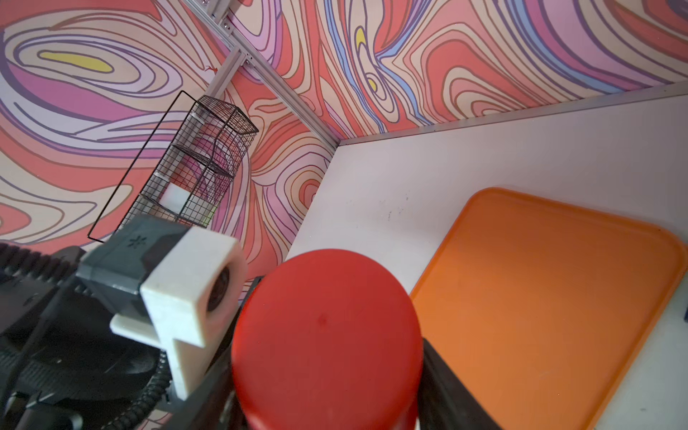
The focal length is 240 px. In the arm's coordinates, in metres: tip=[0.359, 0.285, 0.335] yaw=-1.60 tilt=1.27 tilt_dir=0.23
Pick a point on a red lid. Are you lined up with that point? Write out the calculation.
Red lid: at (327, 334)
Going straight down, the gripper lands at: (333, 351)
Gap right in the picture: about 0.017 m (measured parallel to the ground, though from here the point appears left of the landing spot)
Gap up in the picture: about -0.003 m
Picture right, in the arm's axes = (cos(yaw), sin(yaw)) = (cos(-1.60), sin(-1.60)) = (-0.029, -1.000)
Picture up, in the arm's axes = (-sin(yaw), cos(yaw)) = (1.000, -0.029)
Move = gap right * picture right + gap up * picture up = 0.017 * (-0.029, -1.000) + (-0.003) * (1.000, -0.029) = (-0.003, -0.017) m
Goal = tip + move = (0.359, 0.285) + (-0.003, -0.017) = (0.356, 0.268) m
Distance to move = sqrt((-0.003)^2 + (-0.017)^2) = 0.017 m
Lined up (within 0.02 m)? 0.017 < 0.02, so yes
